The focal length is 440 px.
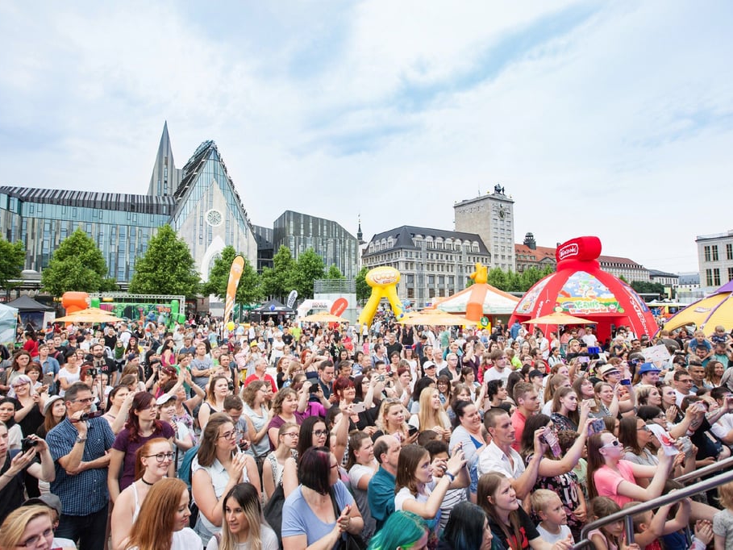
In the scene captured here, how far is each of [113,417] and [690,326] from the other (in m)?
24.1

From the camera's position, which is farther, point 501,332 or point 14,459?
point 501,332

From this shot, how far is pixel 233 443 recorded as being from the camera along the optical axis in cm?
341

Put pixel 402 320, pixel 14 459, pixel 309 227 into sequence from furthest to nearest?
pixel 309 227 → pixel 402 320 → pixel 14 459

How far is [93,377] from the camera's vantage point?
7.42m

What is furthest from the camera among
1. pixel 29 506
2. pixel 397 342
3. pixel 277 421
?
pixel 397 342

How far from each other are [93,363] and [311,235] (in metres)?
70.2

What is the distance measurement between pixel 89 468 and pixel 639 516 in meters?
4.25

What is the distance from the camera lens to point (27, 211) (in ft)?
213

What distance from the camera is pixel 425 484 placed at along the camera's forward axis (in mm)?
3055

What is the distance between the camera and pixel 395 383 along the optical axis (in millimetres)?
6641

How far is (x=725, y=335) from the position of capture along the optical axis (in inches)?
468

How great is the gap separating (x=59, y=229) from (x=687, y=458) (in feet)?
263

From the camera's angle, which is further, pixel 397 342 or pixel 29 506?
pixel 397 342

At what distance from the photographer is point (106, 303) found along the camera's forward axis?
2891cm

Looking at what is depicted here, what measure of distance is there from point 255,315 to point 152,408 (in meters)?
38.2

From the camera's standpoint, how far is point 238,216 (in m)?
66.1

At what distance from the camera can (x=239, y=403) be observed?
437cm

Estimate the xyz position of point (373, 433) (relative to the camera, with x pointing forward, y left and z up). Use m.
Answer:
(4.34, -0.07, -1.57)

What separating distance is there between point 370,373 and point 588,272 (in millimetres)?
16540

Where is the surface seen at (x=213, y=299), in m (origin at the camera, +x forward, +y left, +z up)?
(56.36, 19.81, -3.19)

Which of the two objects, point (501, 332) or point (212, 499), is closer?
point (212, 499)

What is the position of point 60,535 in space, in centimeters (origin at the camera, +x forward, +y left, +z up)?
(335, 236, -201)
